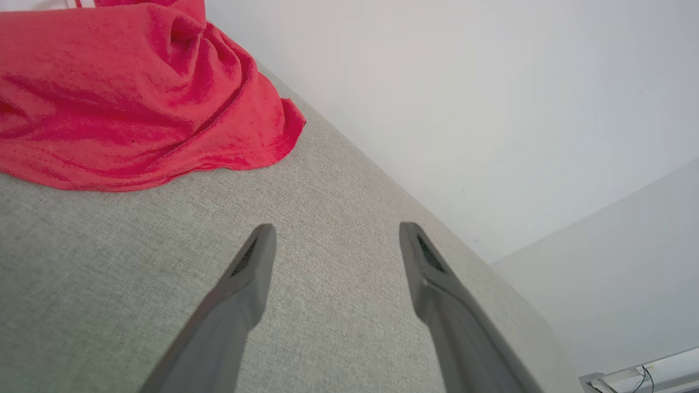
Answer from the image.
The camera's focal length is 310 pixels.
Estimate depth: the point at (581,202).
0.716 m.

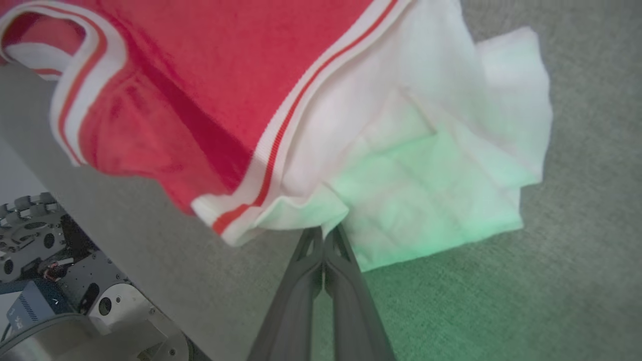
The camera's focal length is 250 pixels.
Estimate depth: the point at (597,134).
0.085 m.

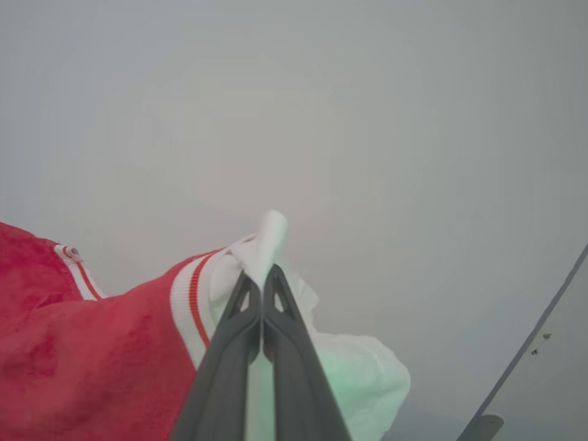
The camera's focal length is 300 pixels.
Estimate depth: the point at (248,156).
0.418 m.

